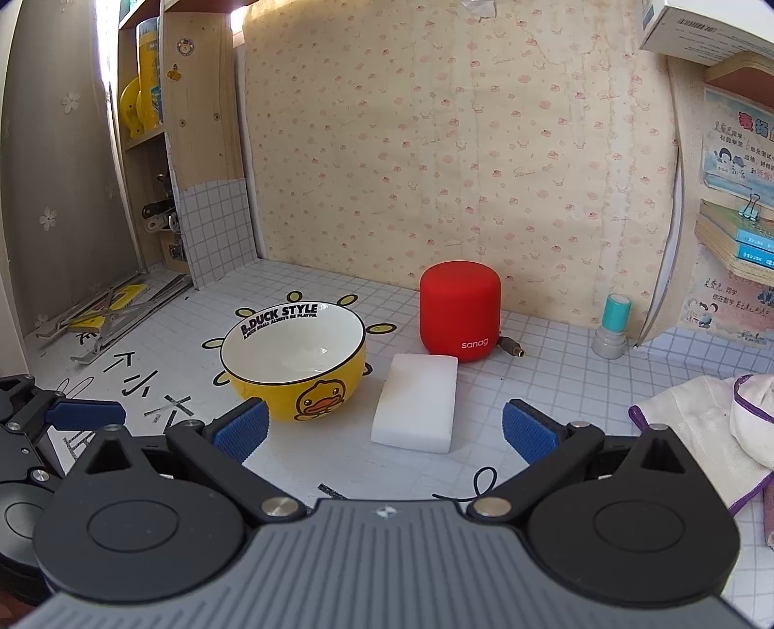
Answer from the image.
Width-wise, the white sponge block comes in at 5.7cm.
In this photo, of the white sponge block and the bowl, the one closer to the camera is the white sponge block.
